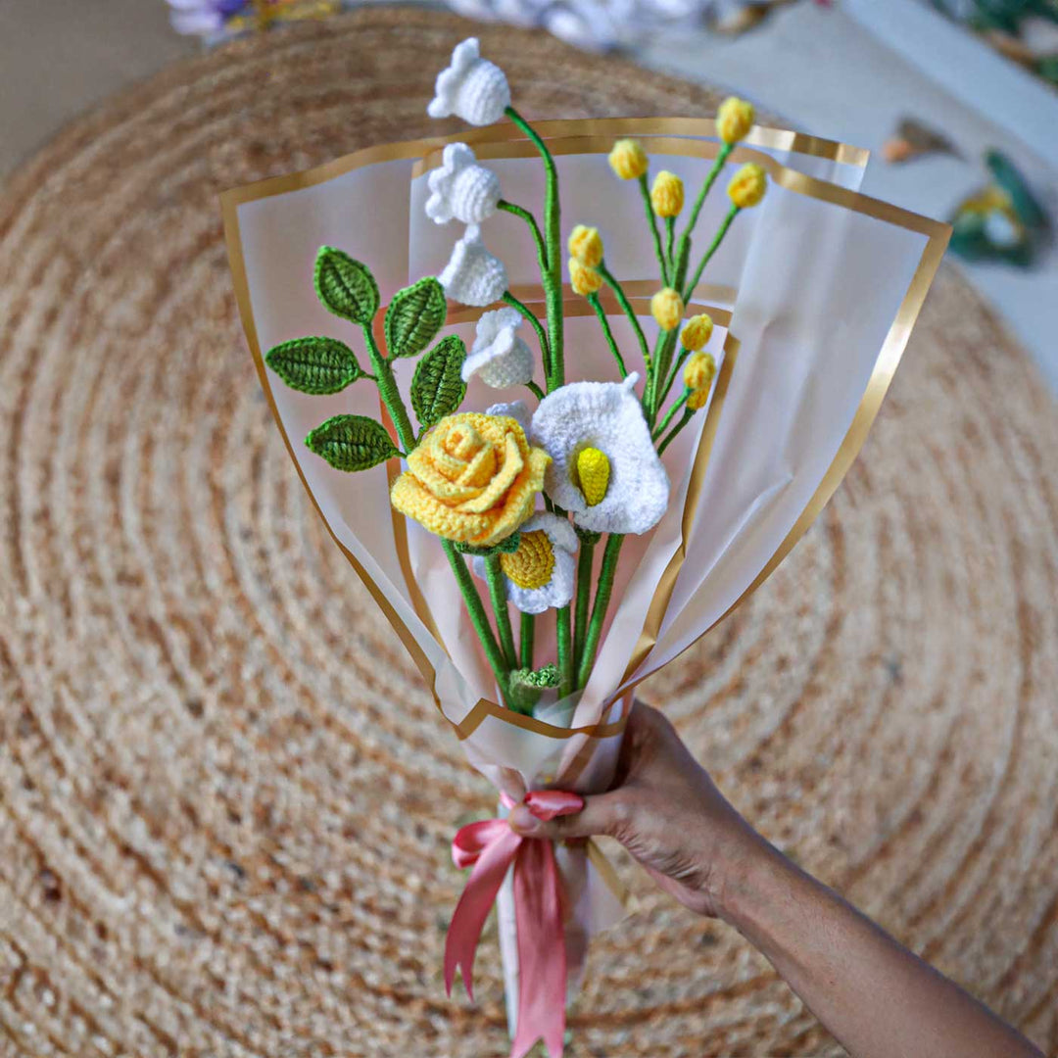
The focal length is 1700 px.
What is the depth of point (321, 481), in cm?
85.3
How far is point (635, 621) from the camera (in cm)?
86.7
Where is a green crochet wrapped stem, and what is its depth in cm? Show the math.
Location: (553, 251)
Edge pixels: (512, 107), (560, 384)
Apparent span = √((560 − 512)² + (384 − 107)²) = 281 px
Real span ≈ 12.9 cm
Distance from the camera = focal length × real span / apparent span = 1700 × 12.9 / 281 = 78.0 cm
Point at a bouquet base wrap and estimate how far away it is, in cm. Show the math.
Location: (725, 467)
Edge pixels: (509, 1001), (712, 124)
Apparent span = √((712 − 509)² + (1001 − 124)²) = 900 px
Real span ≈ 44.8 cm
Distance from the camera = focal length × real span / apparent span = 1700 × 44.8 / 900 = 84.6 cm
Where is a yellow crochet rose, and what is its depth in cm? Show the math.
Location: (472, 479)
Edge pixels: (394, 504), (546, 454)
Apparent span = √((546 − 394)² + (504 − 454)²) = 160 px
Real span ≈ 7.0 cm
Distance from the camera = focal length × real span / apparent span = 1700 × 7.0 / 160 = 74.4 cm
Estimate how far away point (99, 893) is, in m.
1.16
